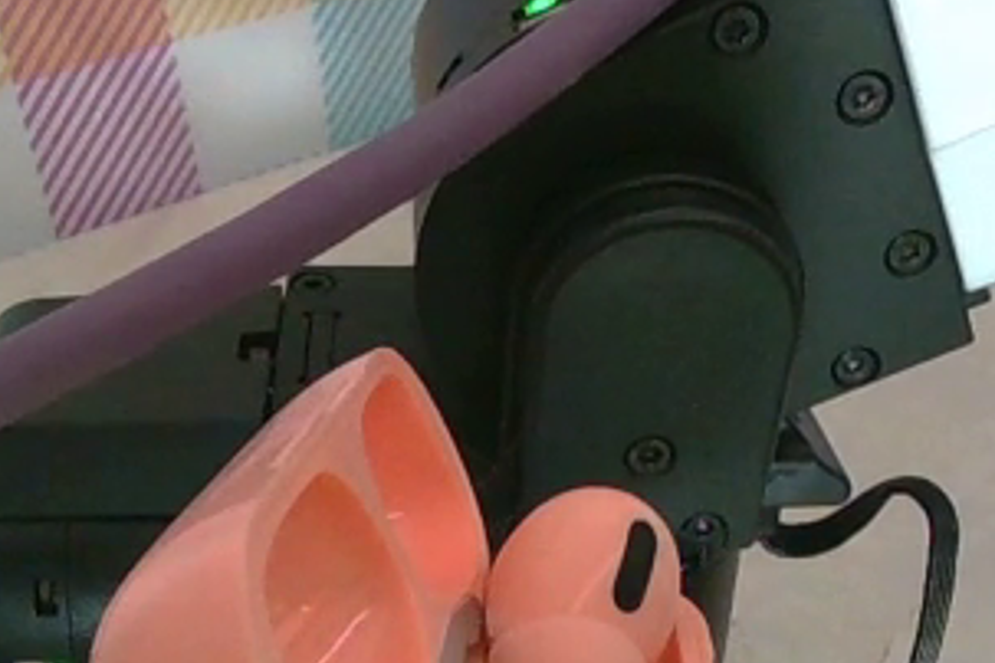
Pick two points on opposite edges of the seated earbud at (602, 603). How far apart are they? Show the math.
True size ≈ 1.5 cm
Endpoints: (487, 603), (674, 603)
Size in the image = 674 − 487 = 187 px
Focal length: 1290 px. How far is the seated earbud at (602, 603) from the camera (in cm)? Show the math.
Distance from the camera = focal length × true size ÷ size in the image = 1290 × 1.5 ÷ 187 = 10.3 cm
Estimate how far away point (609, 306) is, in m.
0.143
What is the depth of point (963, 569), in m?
0.484
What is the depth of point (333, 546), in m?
0.082
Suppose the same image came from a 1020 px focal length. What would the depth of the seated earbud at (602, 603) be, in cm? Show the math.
Distance from the camera = focal length × true size ÷ size in the image = 1020 × 1.5 ÷ 187 = 8.2 cm
